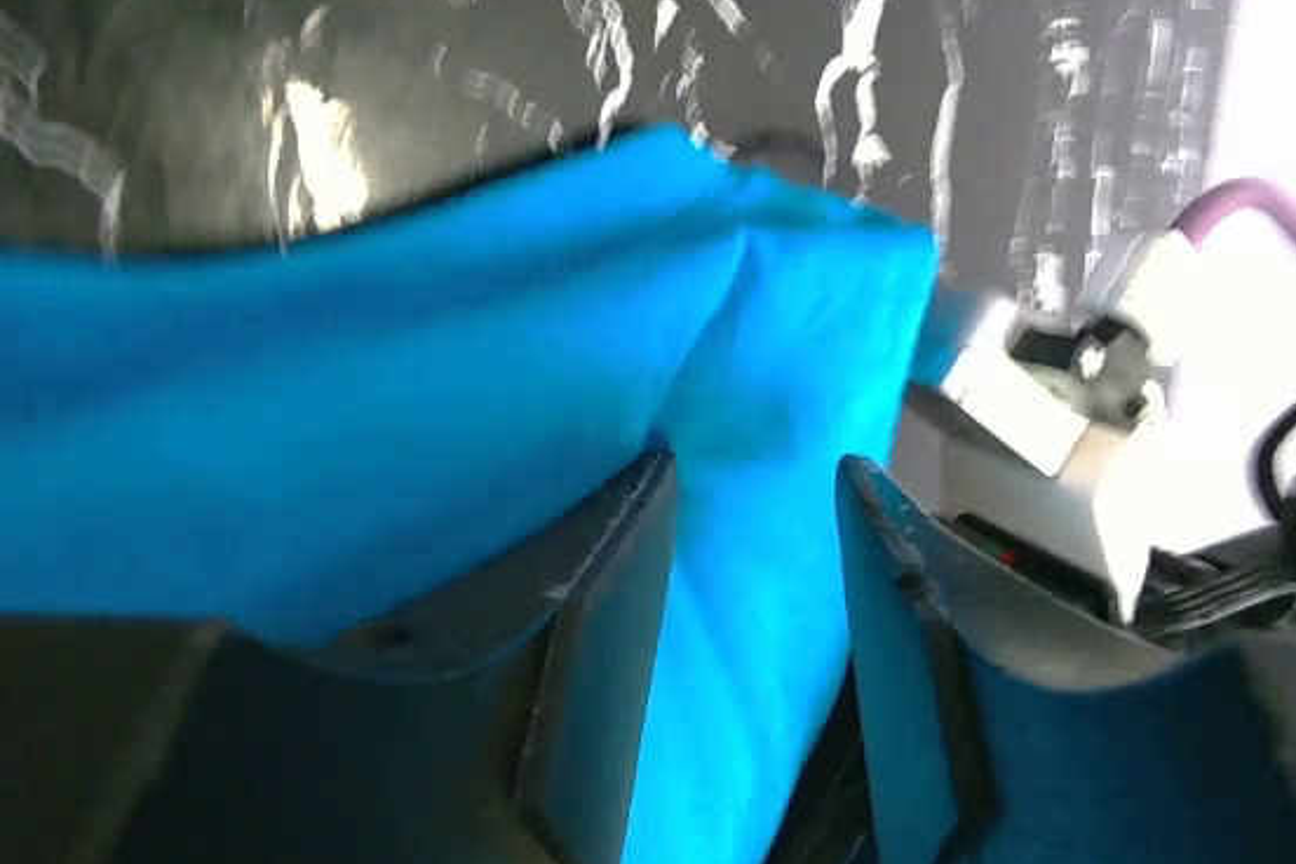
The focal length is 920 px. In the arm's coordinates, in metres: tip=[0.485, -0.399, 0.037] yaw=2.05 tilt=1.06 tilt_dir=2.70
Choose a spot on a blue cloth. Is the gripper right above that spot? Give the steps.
Blue cloth: pixel (278, 442)
Spot straight below the gripper: (743, 474)
Error right in the image ~ -0.067 m
Error up in the image ~ 0.026 m
Image right, in the arm's axes = (cos(yaw), sin(yaw)) = (cos(2.05), sin(2.05)) = (-0.461, 0.887)
Image up, in the arm's axes = (-sin(yaw), cos(yaw)) = (-0.887, -0.461)
Move = error right * image right + error up * image up = -0.067 * (-0.461, 0.887) + 0.026 * (-0.887, -0.461) = (0.008, -0.071) m
Target = tip + move = (0.485, -0.399) + (0.008, -0.071) = (0.493, -0.470) m
Length of the move = sqrt(0.008**2 + (-0.071)**2) = 0.071 m
Lined up (within 0.02 m)? 0.071 >= 0.02, so no
